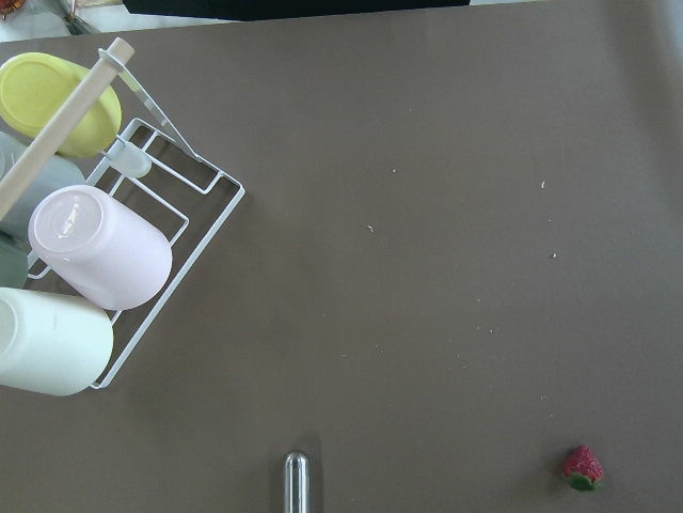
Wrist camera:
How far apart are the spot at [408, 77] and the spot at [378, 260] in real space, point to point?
19.3 cm
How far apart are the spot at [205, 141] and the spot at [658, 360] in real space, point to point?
48.0 cm
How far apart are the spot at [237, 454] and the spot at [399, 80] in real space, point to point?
39.3 cm
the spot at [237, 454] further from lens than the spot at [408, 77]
no
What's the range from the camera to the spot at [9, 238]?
38.0 cm
